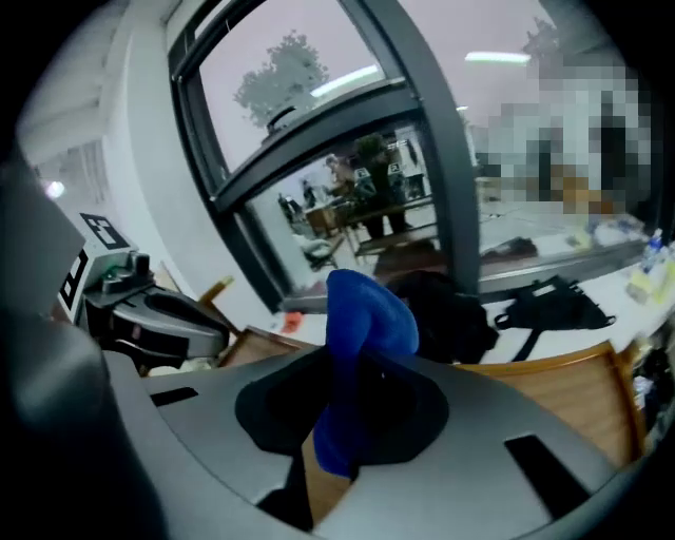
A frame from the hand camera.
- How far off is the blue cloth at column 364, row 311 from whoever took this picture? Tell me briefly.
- Depth: 3.7 in.
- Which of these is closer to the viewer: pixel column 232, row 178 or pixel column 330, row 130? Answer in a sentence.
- Pretty sure it's pixel column 330, row 130.
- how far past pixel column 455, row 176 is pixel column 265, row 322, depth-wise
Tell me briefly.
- 20.6 in farther.
